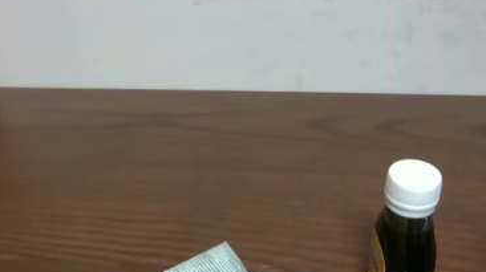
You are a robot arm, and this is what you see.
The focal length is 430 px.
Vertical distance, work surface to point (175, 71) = 1.2 inches.
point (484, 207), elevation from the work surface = 0.0 inches.
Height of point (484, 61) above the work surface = 1.9 inches.
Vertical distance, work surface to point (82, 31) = 3.4 inches.
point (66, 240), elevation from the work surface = 0.0 inches.
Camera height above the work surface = 9.6 inches.
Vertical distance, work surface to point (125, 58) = 1.9 inches.
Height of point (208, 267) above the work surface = 1.3 inches.
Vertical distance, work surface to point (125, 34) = 3.2 inches.
